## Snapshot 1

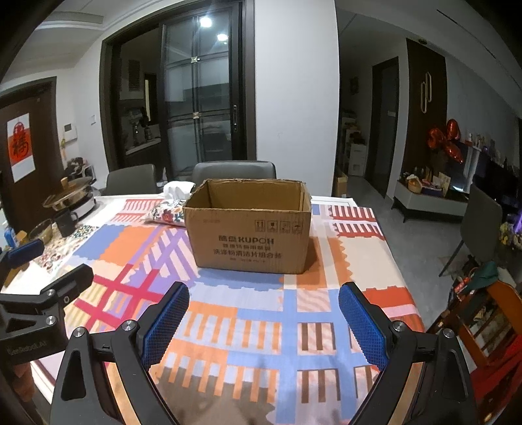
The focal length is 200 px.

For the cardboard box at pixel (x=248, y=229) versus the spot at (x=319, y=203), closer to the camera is the cardboard box at pixel (x=248, y=229).
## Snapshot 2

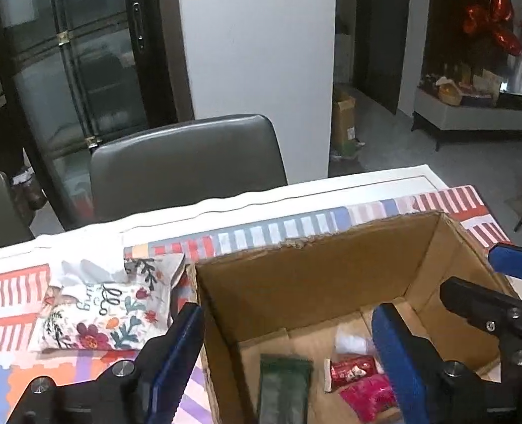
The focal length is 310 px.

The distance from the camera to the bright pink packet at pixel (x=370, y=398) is 243 mm.
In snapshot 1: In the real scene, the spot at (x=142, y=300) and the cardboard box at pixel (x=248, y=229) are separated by 267 mm, point to point.
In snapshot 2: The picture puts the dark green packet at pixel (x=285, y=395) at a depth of 260 mm.
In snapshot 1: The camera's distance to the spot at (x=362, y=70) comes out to 2598 mm.
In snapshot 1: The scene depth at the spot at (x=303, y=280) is 395 mm.
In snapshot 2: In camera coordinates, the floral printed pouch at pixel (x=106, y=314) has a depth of 306 mm.
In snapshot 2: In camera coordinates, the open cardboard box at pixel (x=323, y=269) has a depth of 267 mm.
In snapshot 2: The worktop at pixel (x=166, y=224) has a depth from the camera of 497 mm.
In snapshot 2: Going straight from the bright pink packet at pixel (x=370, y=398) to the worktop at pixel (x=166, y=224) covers 396 mm.
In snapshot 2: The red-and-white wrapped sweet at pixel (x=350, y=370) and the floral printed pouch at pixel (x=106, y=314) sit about 271 mm from each other.
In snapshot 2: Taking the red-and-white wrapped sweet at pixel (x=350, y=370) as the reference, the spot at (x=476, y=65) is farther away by 1646 mm.
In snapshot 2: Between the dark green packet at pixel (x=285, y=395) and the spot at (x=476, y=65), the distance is 2803 mm.
